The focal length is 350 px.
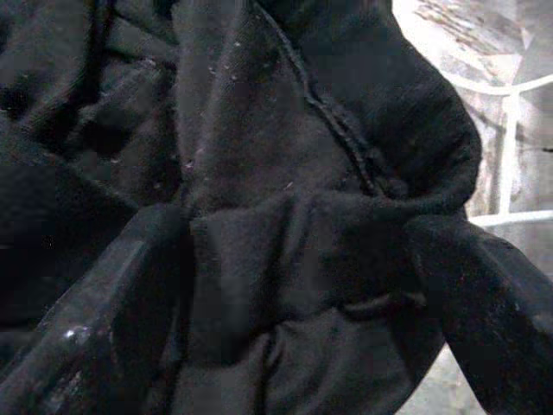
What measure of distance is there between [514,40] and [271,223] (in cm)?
123.4

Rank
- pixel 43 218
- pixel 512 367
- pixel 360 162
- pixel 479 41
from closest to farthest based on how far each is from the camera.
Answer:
pixel 512 367, pixel 43 218, pixel 360 162, pixel 479 41

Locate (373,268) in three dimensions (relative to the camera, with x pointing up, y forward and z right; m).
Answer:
(-0.019, 0.106, 0.028)

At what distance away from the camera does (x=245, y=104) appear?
109mm

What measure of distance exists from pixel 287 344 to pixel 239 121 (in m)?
0.07

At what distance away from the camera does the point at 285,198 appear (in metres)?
0.10

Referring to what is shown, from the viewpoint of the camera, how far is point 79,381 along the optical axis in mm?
54

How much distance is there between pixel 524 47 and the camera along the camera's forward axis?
3.316ft

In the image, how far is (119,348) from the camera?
2.38 inches

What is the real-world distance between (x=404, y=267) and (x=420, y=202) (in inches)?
0.77

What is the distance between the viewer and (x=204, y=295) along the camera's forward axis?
98mm

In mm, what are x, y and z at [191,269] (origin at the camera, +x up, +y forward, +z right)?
(-17, 98, -25)

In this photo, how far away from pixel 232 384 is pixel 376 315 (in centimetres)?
4.7

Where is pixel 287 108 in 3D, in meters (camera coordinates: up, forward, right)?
(0.033, 0.119, 0.003)

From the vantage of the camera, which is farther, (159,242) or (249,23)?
(249,23)

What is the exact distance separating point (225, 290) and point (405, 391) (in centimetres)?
6.3

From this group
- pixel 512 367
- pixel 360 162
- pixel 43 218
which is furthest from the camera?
pixel 360 162

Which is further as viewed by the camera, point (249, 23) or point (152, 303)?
point (249, 23)

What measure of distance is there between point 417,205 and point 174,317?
0.07m

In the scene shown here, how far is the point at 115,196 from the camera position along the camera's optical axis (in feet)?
0.32

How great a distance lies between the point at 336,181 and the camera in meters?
0.12

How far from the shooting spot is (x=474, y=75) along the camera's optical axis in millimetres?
960
